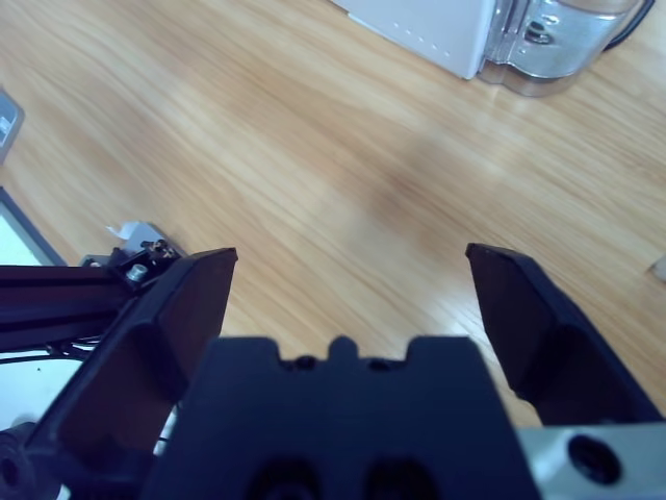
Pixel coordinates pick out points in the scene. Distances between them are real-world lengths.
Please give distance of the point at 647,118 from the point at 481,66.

125 millimeters.

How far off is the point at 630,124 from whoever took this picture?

217 millimeters.

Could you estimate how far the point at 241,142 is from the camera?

294 millimeters.

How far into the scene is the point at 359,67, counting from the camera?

268 millimeters.

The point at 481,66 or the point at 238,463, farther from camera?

The point at 481,66.

